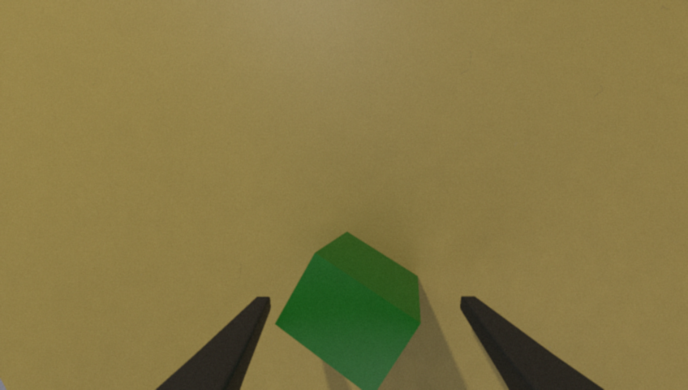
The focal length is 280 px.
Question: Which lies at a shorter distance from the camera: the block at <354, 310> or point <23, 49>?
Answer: The block at <354, 310>

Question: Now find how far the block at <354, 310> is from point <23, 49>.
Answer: About 33.6 cm

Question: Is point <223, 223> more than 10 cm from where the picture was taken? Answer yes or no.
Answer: Yes

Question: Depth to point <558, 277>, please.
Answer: About 13.8 cm

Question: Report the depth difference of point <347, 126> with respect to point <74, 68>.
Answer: About -5.1 cm

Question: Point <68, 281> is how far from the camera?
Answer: About 22.0 cm

